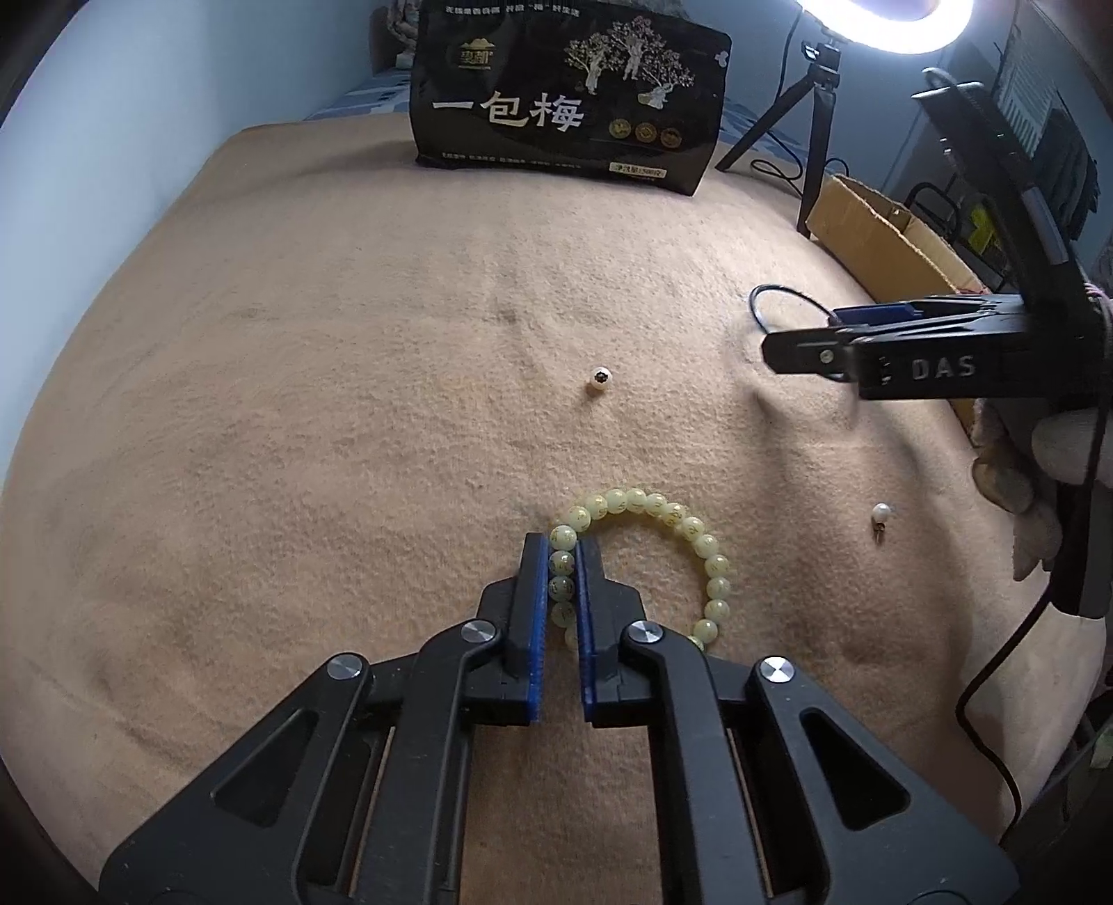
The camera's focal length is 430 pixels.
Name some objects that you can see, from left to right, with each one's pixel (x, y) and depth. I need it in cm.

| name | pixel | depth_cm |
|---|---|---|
| small pearl earring | [599, 379] | 16.3 |
| small pearl earring | [881, 514] | 14.4 |
| cardboard box | [890, 251] | 22.6 |

